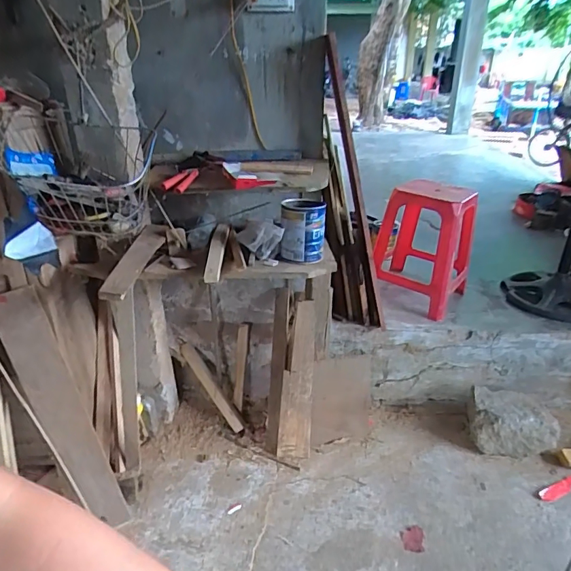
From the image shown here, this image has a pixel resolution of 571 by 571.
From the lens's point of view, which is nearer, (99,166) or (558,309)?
(99,166)

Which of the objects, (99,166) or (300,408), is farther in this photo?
(300,408)

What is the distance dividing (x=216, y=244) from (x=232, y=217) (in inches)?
6.66

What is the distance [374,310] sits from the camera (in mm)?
1611

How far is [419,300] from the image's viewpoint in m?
1.756

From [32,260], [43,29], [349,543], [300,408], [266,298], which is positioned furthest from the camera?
[266,298]

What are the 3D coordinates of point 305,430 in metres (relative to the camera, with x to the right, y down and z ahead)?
(0.069, 0.502, 1.530)

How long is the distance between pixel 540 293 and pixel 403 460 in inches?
37.30

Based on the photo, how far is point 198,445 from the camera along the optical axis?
1.589 m

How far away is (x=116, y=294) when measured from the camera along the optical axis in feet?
3.465

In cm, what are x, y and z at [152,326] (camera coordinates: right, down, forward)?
(-44.4, 13.7, 147.9)

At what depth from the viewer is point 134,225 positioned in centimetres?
113.7

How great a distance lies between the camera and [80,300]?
136.5cm

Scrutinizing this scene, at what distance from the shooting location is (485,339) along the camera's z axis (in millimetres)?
1660

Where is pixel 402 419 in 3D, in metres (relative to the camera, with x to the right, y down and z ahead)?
(0.462, 0.529, 1.745)

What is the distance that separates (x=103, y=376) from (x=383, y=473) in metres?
0.996

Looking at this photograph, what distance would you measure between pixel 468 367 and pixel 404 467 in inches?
18.45

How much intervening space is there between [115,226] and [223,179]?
32.4cm

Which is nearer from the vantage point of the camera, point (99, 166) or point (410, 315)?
point (99, 166)

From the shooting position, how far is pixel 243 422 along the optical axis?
5.501ft

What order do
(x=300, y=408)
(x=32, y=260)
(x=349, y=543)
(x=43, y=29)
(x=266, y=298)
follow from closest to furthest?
(x=32, y=260) < (x=43, y=29) < (x=349, y=543) < (x=300, y=408) < (x=266, y=298)

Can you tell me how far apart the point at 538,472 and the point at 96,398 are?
59.72 inches

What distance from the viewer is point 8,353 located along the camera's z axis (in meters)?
1.186
